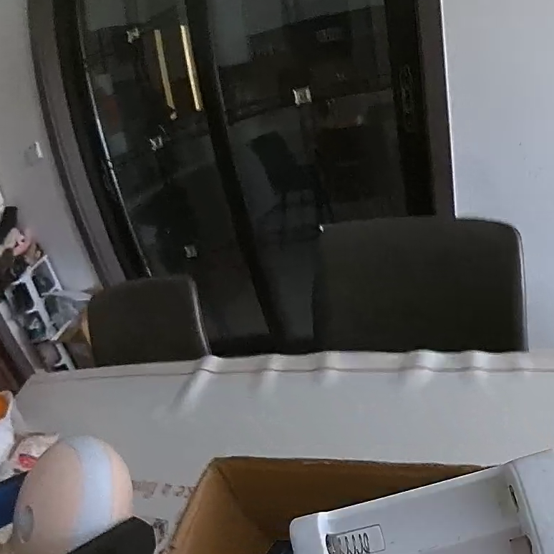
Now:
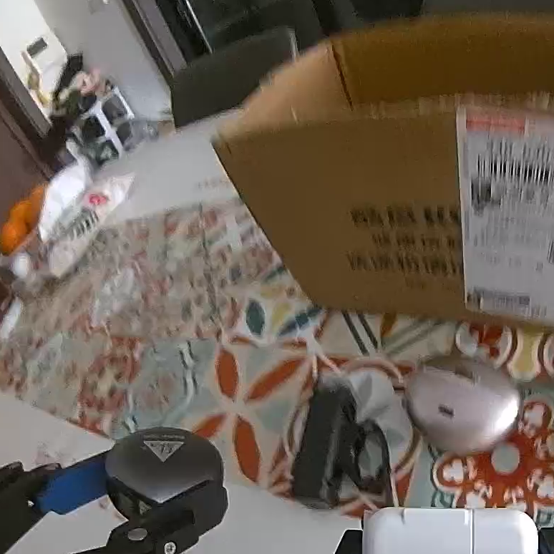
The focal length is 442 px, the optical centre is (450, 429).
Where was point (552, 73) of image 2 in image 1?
hidden
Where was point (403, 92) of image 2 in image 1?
[286, 511]
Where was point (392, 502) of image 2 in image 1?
out of view
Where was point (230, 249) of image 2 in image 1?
out of view
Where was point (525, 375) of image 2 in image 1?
out of view
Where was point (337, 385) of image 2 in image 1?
out of view
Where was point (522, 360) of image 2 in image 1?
out of view
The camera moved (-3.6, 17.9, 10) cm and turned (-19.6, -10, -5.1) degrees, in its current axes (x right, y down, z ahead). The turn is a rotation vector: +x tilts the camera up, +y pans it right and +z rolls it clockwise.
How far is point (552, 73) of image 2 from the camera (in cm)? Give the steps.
Same point in image 1: hidden, so can't triangulate
Estimated depth: about 21.1 cm
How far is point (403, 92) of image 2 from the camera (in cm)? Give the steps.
Same point in image 1: (286, 511)
Lens distortion: too large to triangulate
Estimated depth: about 24.6 cm
